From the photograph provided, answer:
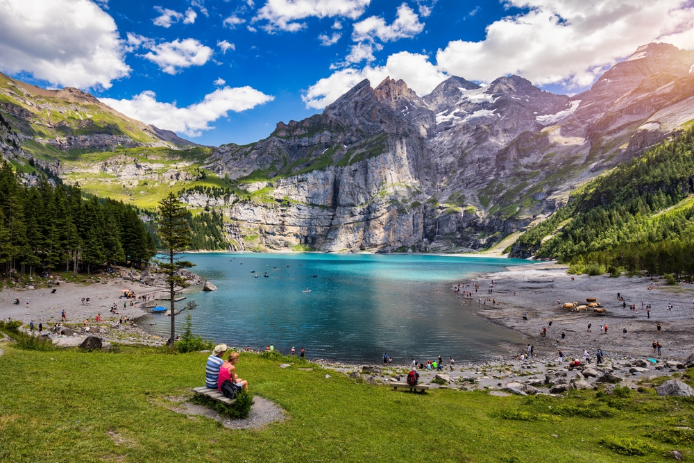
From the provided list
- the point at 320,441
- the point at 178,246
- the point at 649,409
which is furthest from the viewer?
the point at 178,246

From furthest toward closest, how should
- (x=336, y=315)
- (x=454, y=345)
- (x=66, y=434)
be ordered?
(x=336, y=315), (x=454, y=345), (x=66, y=434)

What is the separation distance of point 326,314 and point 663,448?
54.3 metres

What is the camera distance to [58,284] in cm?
6756

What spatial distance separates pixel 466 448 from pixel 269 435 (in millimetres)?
7543

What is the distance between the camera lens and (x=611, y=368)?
3192 cm

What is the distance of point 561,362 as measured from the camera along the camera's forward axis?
123ft

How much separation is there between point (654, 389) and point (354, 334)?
1384 inches

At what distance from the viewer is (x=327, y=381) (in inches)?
820

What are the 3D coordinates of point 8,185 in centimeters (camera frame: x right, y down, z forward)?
(-6551, -887, 6438)

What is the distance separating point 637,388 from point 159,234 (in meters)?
39.9

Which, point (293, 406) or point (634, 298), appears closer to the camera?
point (293, 406)

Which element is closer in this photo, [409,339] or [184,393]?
[184,393]

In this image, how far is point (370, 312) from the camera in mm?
65875

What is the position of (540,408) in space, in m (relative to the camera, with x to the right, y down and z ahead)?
(11.33, 10.34, 19.42)

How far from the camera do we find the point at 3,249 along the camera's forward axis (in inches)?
2217

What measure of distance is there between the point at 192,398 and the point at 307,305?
58542 millimetres

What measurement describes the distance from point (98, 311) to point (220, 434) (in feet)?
194

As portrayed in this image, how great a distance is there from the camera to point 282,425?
12.6 metres

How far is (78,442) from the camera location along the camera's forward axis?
899 cm

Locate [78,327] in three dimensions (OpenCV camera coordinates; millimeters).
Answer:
(-35274, 12595, 43719)

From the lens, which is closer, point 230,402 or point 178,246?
point 230,402

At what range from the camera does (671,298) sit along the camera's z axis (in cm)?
6288
